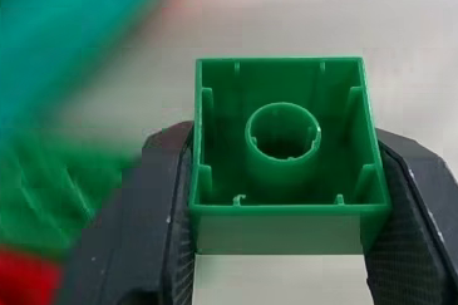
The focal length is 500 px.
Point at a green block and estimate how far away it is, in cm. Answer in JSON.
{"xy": [287, 173], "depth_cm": 8.6}
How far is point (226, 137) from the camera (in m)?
0.10
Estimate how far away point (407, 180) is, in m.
0.07
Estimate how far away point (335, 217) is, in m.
0.08
